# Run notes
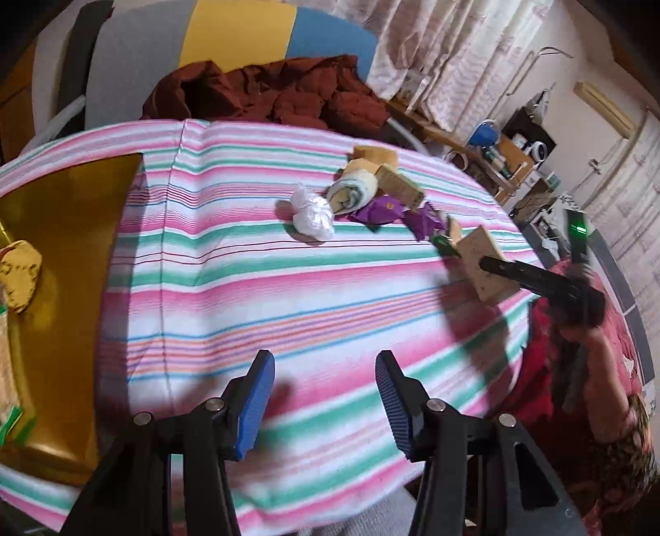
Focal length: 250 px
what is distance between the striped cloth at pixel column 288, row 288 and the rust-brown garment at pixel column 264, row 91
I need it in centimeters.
84.3 centimetres.
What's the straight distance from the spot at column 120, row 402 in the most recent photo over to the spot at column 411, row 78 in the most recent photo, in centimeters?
151.4 centimetres.
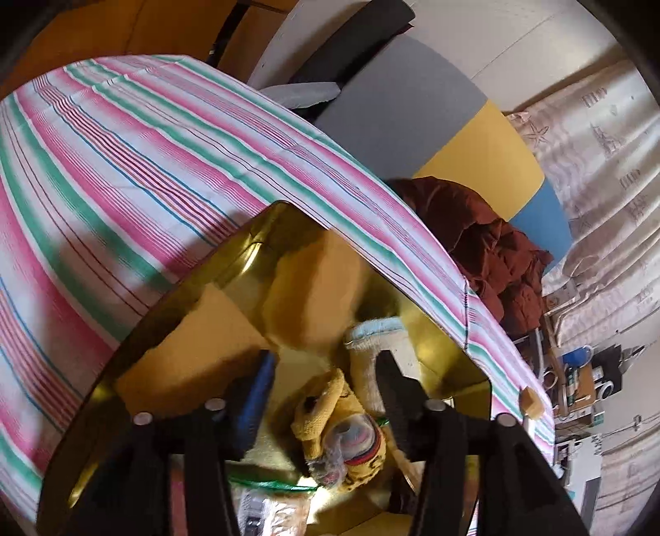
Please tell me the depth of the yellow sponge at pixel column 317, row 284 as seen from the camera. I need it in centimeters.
15.0 centimetres.
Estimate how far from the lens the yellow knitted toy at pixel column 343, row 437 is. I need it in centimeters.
11.1 centimetres.
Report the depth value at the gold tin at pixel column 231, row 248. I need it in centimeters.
13.7 centimetres.
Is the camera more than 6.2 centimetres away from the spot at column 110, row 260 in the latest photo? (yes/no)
Yes.
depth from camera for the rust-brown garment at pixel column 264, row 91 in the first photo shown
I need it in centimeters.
66.7 centimetres.
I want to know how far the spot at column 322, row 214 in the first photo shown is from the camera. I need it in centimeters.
24.2 centimetres.
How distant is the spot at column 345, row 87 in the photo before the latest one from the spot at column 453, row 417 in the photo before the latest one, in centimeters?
104.7 centimetres.
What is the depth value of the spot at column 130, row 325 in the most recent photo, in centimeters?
12.0 centimetres.
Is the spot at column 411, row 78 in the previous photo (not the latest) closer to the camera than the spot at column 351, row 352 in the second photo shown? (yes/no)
No.
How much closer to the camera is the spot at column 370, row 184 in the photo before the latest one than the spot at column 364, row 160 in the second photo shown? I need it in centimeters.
49.5 centimetres.
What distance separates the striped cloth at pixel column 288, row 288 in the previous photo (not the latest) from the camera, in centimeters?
21.1 centimetres.
